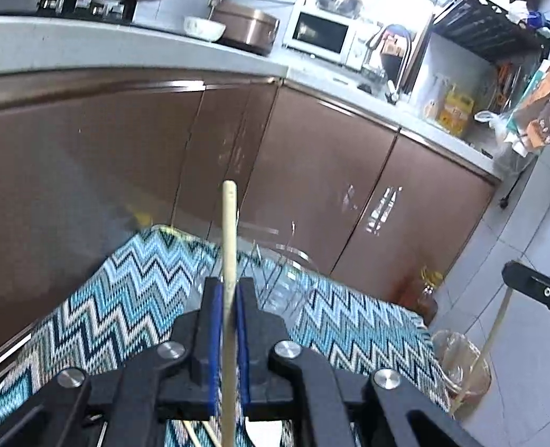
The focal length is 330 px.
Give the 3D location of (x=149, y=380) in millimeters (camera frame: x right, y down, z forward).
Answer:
(-29, 39, 69)

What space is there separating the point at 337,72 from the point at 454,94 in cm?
61.0

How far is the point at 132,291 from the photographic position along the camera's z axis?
429 millimetres

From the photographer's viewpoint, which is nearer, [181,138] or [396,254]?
[181,138]

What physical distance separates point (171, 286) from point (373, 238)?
0.93 m

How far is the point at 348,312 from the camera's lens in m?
0.57

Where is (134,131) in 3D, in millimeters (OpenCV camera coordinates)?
(-191, -126, 403)

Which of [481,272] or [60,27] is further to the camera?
[481,272]

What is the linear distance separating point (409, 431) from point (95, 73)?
14.50 inches

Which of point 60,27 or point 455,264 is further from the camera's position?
point 455,264

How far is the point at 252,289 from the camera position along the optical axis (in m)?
0.12

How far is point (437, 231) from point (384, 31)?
32.99 inches

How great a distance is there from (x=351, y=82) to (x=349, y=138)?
570 millimetres

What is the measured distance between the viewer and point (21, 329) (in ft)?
1.03

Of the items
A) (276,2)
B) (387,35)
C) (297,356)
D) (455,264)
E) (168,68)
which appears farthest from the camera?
(276,2)

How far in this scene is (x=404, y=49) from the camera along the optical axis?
1302mm

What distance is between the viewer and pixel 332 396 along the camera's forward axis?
0.221 ft

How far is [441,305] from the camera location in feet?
3.76

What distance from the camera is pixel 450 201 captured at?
1088 mm

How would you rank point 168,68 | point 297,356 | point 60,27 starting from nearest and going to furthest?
1. point 297,356
2. point 60,27
3. point 168,68

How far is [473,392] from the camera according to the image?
0.78 m

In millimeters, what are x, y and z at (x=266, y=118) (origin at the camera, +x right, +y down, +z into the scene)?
(-25, -370, 1110)

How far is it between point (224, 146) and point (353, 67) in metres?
0.99
